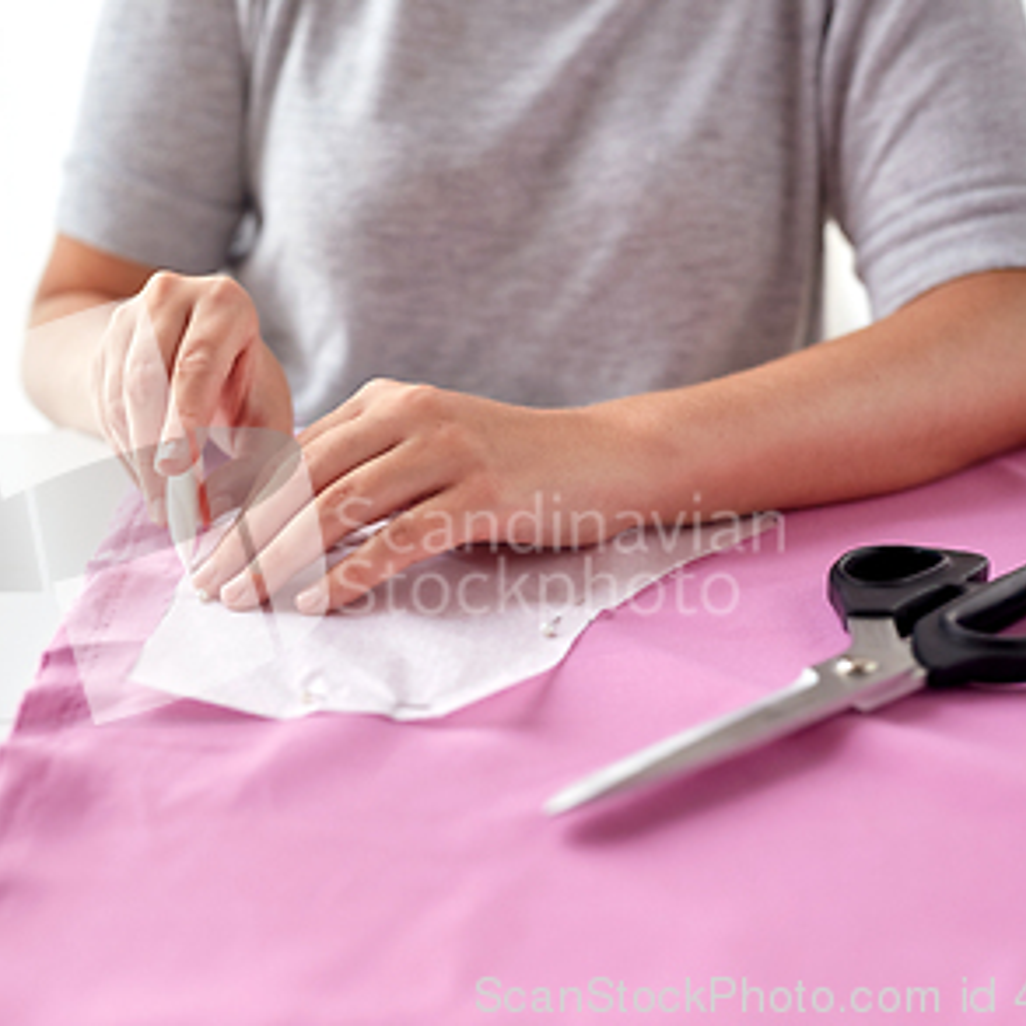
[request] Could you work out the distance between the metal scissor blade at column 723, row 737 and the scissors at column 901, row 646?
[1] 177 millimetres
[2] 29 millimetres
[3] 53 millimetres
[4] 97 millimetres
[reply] 4
